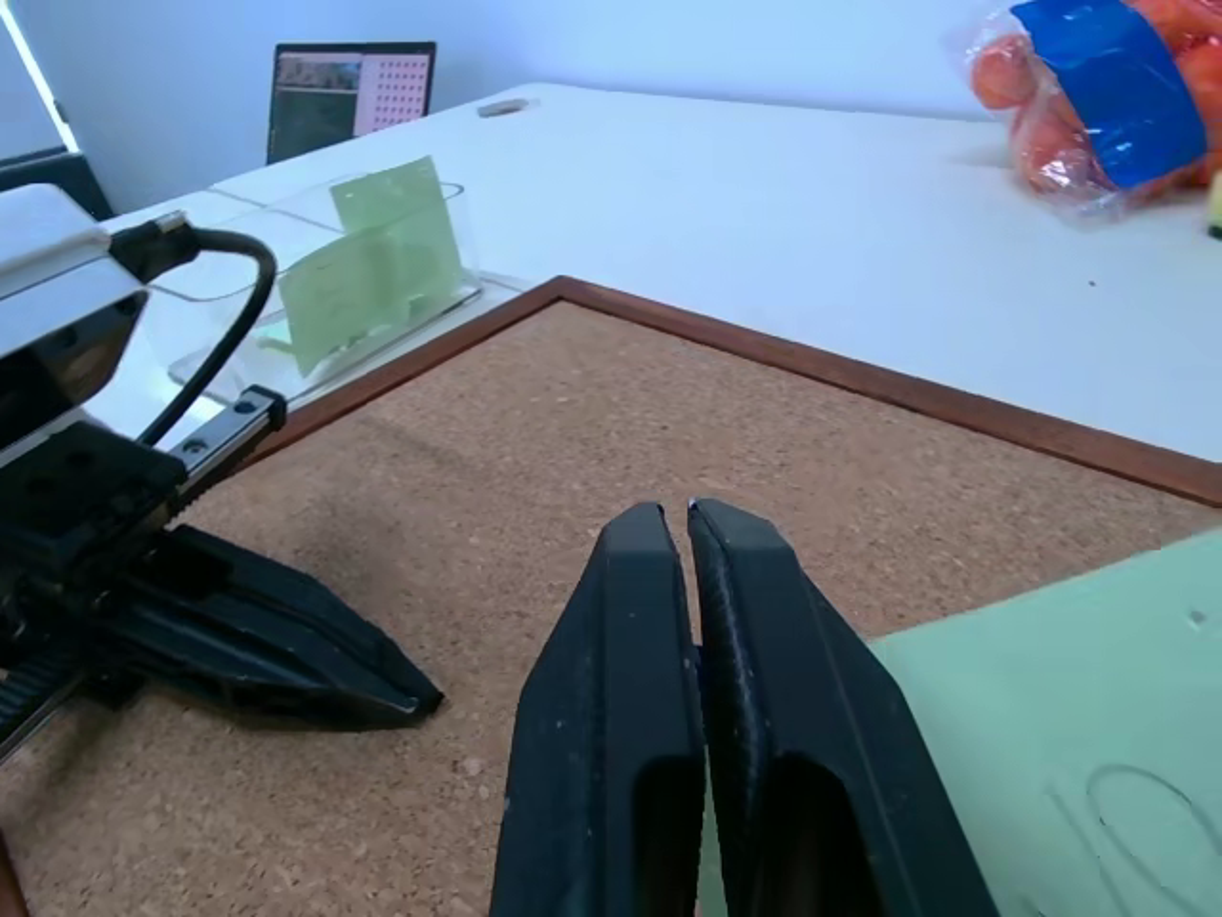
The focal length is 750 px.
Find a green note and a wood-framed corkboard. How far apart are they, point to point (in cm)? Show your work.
Green note: at (392, 276), depth ≈ 34.4 cm
Wood-framed corkboard: at (447, 497), depth ≈ 24.0 cm
Offset across the image ≈ 10.7 cm
Depth offset = 34.4 - 24.0 = 10.4 cm
Straight-line distance = √(offset across the image² + depth offset²) = √(10.7² + 10.4²) = 14.9 cm
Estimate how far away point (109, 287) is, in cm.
14.9
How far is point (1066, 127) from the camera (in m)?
0.359
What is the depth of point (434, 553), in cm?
22.0
